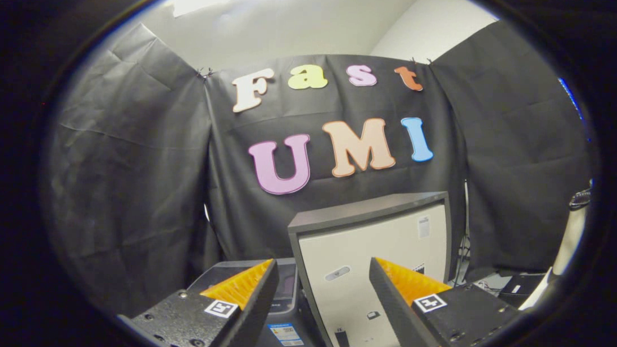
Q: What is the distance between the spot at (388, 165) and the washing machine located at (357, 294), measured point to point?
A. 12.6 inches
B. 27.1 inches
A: B. 27.1 inches
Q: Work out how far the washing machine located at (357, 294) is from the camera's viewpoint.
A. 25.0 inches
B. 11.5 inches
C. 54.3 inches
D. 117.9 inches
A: B. 11.5 inches
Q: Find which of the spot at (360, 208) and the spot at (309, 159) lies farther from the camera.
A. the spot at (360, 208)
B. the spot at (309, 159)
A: B. the spot at (309, 159)
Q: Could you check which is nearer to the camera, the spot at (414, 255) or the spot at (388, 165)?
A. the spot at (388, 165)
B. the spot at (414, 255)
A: B. the spot at (414, 255)
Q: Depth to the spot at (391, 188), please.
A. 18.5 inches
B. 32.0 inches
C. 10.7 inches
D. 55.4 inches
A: B. 32.0 inches
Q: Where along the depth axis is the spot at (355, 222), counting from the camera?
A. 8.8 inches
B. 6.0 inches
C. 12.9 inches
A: C. 12.9 inches
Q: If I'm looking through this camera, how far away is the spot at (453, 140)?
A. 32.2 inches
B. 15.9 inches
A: A. 32.2 inches
